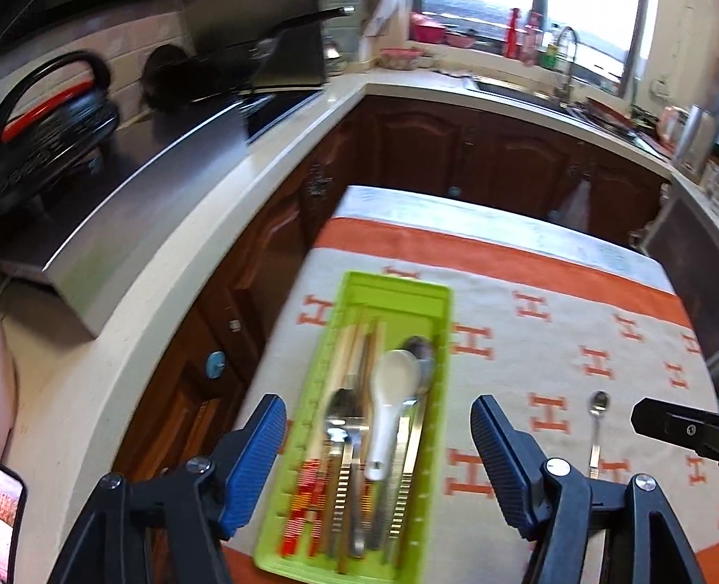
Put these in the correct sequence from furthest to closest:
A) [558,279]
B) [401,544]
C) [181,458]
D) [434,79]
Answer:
[434,79], [558,279], [181,458], [401,544]

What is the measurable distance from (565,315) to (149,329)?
481mm

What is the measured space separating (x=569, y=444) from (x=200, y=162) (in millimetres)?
532

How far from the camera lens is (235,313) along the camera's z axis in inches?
17.58

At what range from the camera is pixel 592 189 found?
0.874 metres

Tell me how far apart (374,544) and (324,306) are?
26.1 cm

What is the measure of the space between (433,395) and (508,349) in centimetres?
12.1

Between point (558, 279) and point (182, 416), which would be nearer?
point (182, 416)

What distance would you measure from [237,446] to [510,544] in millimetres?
271

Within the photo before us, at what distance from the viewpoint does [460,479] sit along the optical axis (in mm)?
248

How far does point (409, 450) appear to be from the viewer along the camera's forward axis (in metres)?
0.265

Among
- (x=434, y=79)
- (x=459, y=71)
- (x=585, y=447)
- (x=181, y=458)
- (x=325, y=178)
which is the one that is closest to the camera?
(x=585, y=447)

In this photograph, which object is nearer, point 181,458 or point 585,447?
point 585,447

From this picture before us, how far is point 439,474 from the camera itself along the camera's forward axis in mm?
253

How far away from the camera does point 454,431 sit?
0.919ft

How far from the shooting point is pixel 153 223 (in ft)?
0.965

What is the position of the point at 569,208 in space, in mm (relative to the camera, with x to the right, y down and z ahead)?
(708, -300, 919)

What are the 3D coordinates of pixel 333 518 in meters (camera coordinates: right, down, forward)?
(-0.024, 0.185, 0.222)

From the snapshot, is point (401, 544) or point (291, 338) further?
point (291, 338)

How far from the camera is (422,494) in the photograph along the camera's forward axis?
21.6cm

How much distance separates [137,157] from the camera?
0.928ft

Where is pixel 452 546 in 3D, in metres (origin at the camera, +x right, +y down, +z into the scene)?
(0.077, 0.213, 0.205)

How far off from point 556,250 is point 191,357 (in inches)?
22.19
